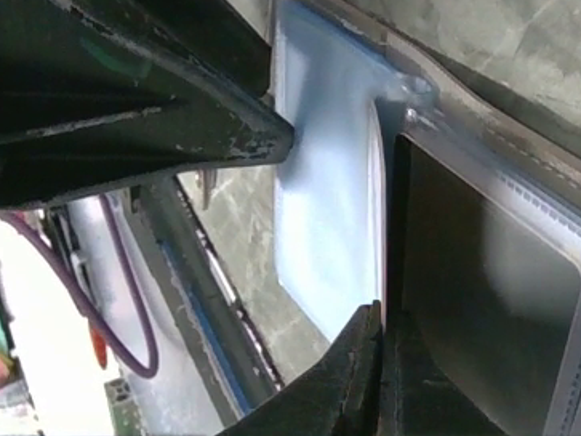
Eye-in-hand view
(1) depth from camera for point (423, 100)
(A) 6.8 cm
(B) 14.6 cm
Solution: B
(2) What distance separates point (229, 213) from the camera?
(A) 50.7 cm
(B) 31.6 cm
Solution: B
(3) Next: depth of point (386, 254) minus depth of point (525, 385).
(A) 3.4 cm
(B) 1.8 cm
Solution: A
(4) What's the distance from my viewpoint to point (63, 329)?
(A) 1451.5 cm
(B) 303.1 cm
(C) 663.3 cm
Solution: B
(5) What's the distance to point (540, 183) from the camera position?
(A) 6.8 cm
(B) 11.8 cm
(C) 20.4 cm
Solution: B
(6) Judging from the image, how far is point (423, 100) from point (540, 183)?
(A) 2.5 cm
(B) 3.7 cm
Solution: B
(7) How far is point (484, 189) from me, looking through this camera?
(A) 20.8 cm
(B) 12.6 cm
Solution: B
